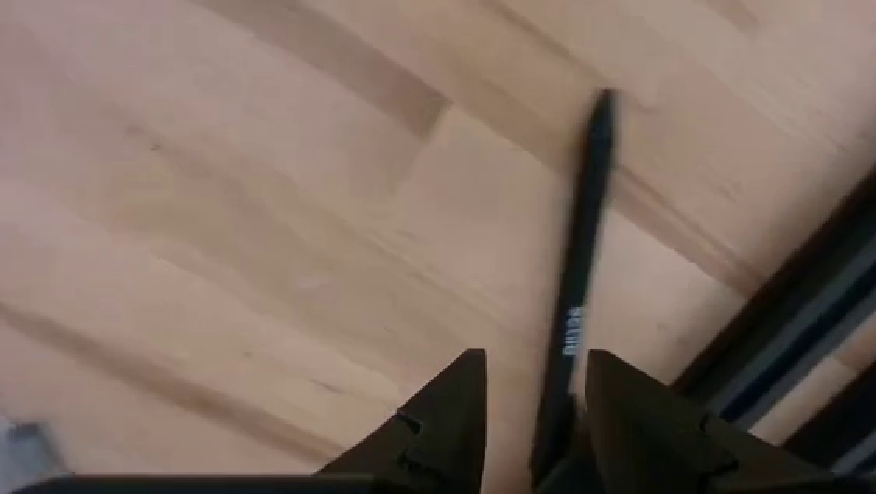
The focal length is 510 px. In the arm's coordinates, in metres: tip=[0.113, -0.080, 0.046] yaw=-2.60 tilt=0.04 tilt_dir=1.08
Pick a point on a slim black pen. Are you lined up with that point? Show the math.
Slim black pen: at (573, 334)
Where the gripper would land: (531, 271)
Gap right in the picture ≈ 0.015 m
Gap up in the picture ≈ -0.022 m
Picture right, in the arm's axes = (cos(yaw), sin(yaw)) = (cos(-2.60), sin(-2.60)) = (-0.857, -0.516)
Picture up, in the arm's axes = (-sin(yaw), cos(yaw)) = (0.516, -0.857)
Move = gap right * picture right + gap up * picture up = 0.015 * (-0.857, -0.516) + (-0.022) * (0.516, -0.857) = (-0.024, 0.011) m
New position = tip + move = (0.113, -0.080) + (-0.024, 0.011) = (0.089, -0.069) m
Length of the move = sqrt((-0.024)^2 + 0.011^2) = 0.026 m
Lined up (within 0.02 m)? 0.026 >= 0.02, so no
